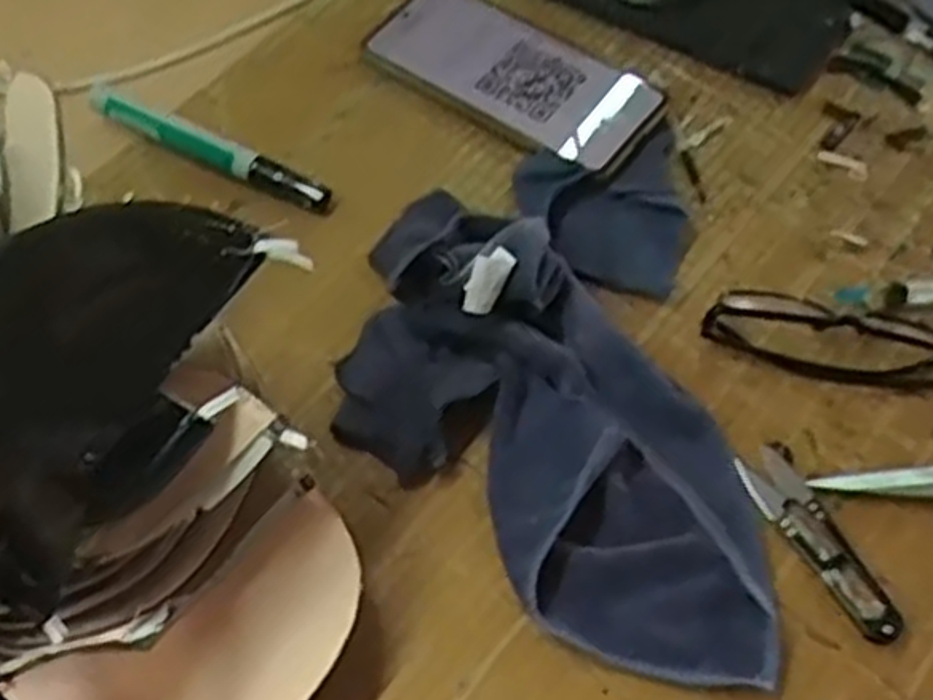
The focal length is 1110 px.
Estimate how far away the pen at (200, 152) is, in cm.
58.5
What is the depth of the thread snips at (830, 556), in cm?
49.6
